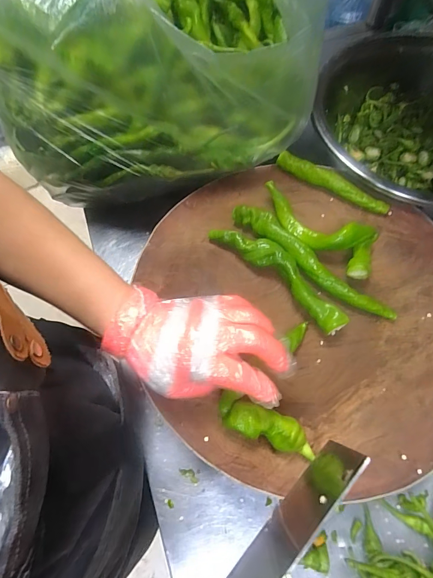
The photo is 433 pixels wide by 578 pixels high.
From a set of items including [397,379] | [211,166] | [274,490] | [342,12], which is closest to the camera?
[274,490]

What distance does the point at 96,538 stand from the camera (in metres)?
0.292

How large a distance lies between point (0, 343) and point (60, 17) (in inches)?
12.86

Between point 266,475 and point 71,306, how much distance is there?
9.75 inches

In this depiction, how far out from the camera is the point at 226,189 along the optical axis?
0.487m

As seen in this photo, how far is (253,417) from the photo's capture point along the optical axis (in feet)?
1.073

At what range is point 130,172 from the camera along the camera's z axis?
46.0 cm

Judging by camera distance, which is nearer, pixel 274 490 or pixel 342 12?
pixel 274 490

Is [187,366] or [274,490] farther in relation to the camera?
[274,490]

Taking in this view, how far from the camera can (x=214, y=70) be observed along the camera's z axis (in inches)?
14.01

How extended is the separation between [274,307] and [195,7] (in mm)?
431

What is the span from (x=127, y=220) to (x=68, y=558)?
43.8cm

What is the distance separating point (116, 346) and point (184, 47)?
283mm

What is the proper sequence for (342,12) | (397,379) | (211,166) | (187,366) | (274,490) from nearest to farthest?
(187,366), (274,490), (397,379), (211,166), (342,12)

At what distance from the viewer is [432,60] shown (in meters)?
0.589

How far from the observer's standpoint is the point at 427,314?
15.95 inches

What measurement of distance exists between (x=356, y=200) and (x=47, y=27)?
1.292 feet

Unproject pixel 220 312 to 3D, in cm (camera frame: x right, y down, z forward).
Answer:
(0.3, 2.1, 30.2)

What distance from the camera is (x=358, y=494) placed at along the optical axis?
336mm

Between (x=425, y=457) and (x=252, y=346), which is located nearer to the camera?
(x=252, y=346)

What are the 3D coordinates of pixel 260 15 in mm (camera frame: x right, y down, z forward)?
(62, -381, 480)

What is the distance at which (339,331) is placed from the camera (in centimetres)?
40.0

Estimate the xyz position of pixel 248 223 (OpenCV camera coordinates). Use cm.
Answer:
(4.1, -8.4, 44.1)
